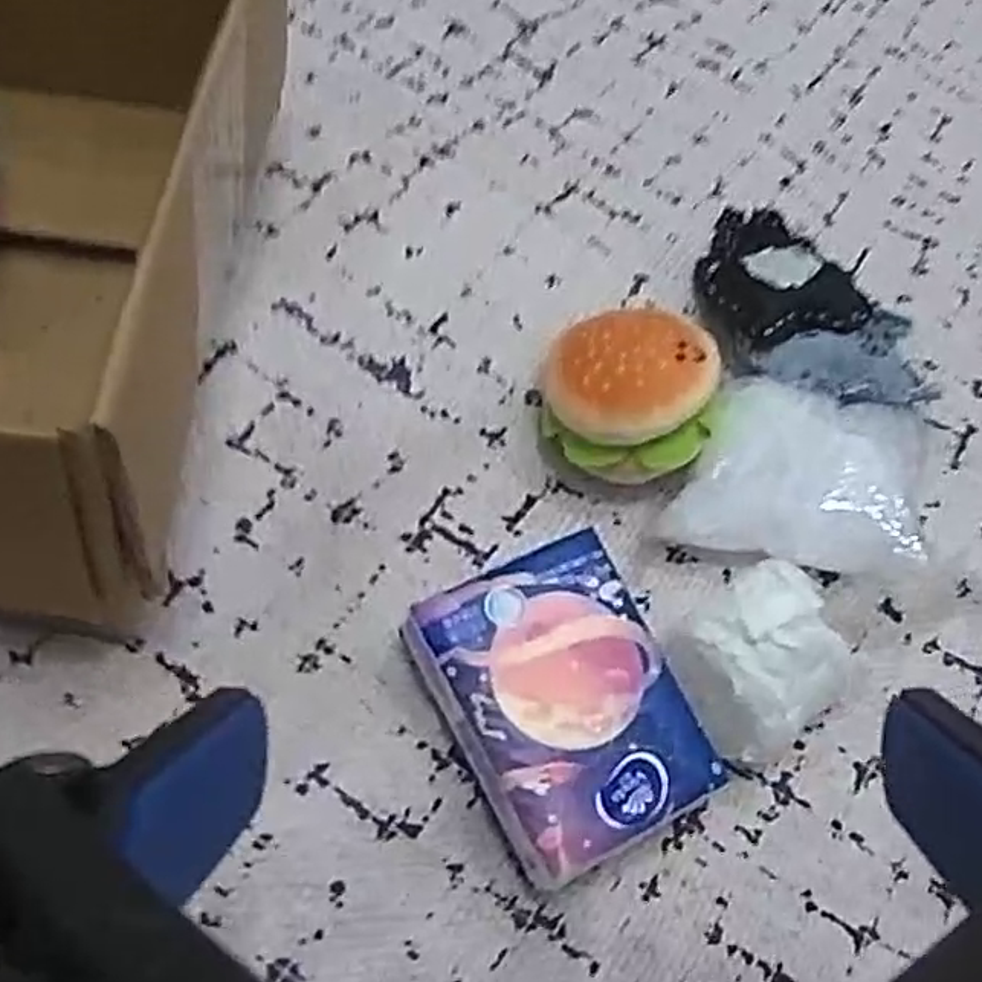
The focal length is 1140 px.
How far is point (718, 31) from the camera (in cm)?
48.1
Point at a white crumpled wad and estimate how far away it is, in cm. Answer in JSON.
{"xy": [765, 654], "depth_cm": 27.0}
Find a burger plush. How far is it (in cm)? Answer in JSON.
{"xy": [628, 394], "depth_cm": 30.8}
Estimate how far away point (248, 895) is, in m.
0.236
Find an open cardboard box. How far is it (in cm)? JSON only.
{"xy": [136, 394], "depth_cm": 21.1}
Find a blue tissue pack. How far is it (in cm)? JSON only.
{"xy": [567, 700], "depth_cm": 25.7}
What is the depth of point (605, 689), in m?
0.261
